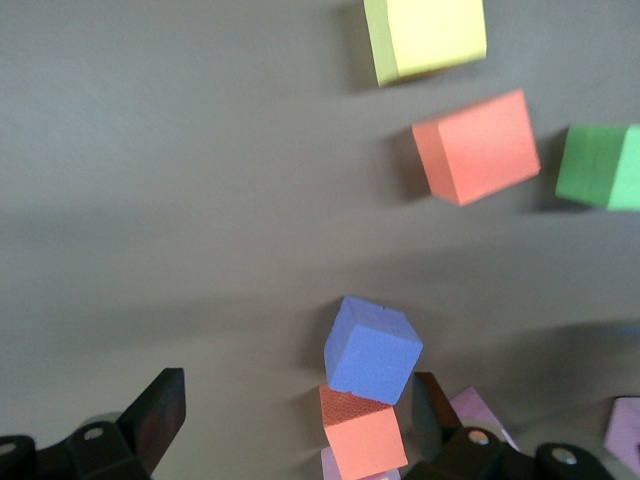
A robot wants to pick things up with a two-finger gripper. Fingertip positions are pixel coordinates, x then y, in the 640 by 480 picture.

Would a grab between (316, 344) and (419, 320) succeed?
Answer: Yes

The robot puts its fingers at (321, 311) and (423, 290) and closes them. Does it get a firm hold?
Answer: No

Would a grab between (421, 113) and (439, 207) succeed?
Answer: Yes

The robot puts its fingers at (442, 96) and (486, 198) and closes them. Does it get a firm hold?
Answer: Yes

